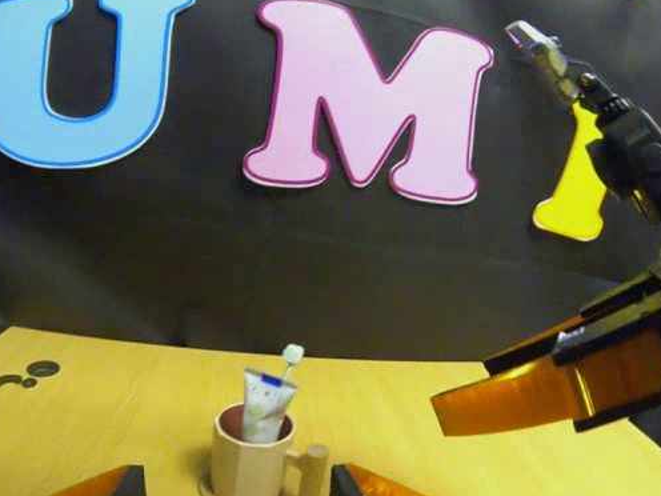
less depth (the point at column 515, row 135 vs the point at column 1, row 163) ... point at column 1, row 163
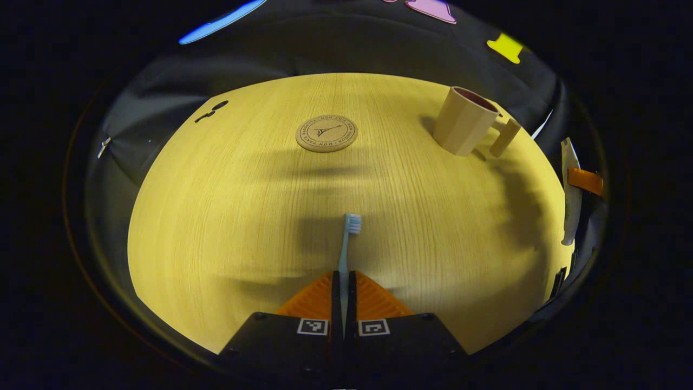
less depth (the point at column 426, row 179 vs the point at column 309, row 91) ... point at column 426, row 179
